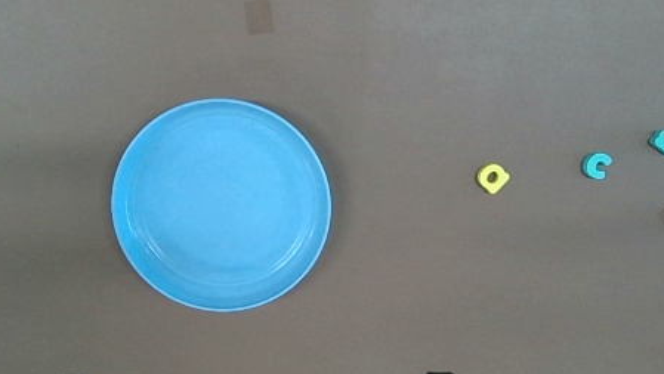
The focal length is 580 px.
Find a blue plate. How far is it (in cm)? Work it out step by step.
Location: (221, 204)
Edge pixels: (143, 128), (298, 282)
Size in pixels = √((298 − 143)² + (282 − 128)²) = 218 px
Physical size ≈ 19.9 cm
Depth = focal length × physical size / size in pixels = 580 × 19.9 / 218 = 52.9 cm
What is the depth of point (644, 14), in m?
0.52
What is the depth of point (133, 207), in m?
0.53
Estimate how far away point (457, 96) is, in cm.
52.8
